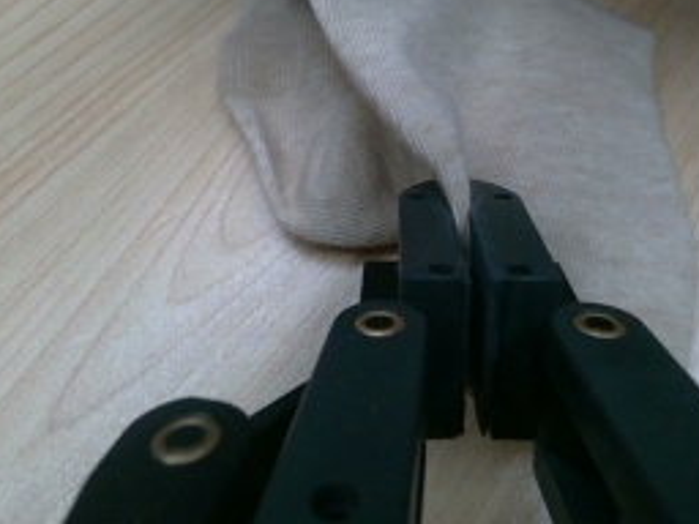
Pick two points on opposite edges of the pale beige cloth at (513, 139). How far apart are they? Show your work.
Real span ≈ 10.9 cm
Endpoints: (224, 47), (679, 192)
Span in pixels = √((679 − 224)² + (192 − 47)²) = 478 px
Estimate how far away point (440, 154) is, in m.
0.098
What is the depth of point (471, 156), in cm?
11.3
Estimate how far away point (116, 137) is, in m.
0.142
